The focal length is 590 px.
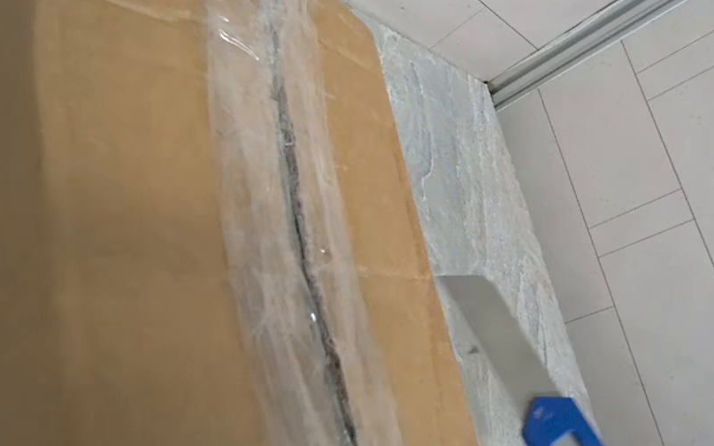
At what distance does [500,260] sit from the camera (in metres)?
0.627

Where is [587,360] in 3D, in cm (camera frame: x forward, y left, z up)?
(73.9, -29.7, -16.6)

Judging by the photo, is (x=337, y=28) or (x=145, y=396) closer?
(x=145, y=396)

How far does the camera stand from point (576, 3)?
28.23 inches

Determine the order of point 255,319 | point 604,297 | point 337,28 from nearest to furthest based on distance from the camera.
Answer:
point 255,319
point 337,28
point 604,297

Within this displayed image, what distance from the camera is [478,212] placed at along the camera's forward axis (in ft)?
2.066

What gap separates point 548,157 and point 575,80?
0.340 feet

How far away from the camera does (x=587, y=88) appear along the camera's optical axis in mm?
769

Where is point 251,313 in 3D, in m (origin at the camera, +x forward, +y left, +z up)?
(0.143, 0.024, -0.020)

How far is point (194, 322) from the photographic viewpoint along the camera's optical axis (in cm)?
13.4

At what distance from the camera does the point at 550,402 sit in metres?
0.210

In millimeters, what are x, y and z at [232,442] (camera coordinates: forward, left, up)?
(129, 26, -43)

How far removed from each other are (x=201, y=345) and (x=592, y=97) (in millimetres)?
742

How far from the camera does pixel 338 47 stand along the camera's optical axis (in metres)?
0.207

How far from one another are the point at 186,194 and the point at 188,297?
0.024 meters

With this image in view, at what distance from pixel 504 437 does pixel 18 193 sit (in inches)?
18.06

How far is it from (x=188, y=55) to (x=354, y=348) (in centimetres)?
8.4

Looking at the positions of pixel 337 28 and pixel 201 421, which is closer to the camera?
pixel 201 421

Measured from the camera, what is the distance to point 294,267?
0.510ft

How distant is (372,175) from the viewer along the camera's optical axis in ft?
0.634

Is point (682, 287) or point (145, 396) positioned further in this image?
point (682, 287)

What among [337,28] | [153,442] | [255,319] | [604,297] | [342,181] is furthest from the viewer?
[604,297]

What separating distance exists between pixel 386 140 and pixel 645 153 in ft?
2.029
